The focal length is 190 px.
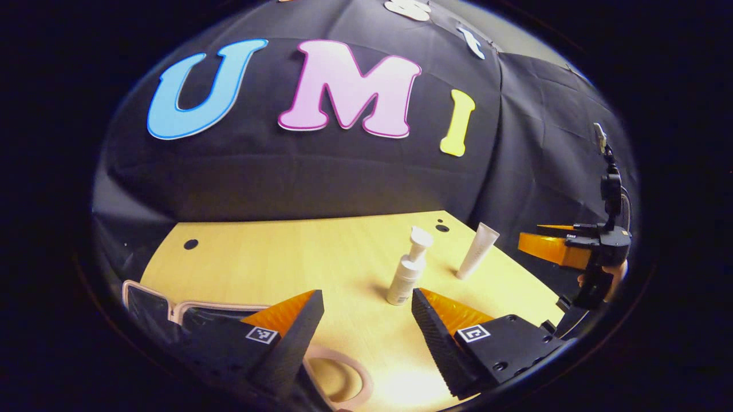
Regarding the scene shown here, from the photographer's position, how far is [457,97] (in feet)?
1.520

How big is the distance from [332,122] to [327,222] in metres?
0.340

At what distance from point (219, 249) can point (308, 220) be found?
0.303 m

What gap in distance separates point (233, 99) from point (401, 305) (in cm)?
63.8

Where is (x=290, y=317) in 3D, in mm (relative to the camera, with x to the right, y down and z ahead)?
(-46, 76, 88)

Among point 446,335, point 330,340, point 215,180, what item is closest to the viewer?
point 446,335

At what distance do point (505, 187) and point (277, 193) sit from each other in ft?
3.161

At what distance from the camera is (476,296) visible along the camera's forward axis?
0.354 m

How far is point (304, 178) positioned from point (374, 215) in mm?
282

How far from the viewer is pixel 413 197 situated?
2.084ft

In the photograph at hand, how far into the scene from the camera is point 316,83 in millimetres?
317

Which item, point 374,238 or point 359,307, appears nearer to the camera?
point 359,307

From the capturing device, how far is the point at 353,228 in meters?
0.565

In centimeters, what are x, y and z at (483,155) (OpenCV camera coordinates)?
(51.5, -27.2, 65.3)

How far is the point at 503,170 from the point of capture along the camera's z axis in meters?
0.689

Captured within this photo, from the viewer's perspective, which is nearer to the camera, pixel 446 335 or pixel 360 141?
pixel 446 335

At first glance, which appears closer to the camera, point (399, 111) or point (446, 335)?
point (446, 335)

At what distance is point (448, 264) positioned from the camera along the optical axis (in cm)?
46.0

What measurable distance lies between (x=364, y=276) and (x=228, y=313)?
306 millimetres

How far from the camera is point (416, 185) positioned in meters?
0.608

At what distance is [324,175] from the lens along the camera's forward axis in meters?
0.481

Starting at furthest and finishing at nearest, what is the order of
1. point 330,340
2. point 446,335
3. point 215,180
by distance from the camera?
point 215,180, point 330,340, point 446,335

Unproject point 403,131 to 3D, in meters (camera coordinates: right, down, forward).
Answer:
(0.108, -0.255, 0.475)
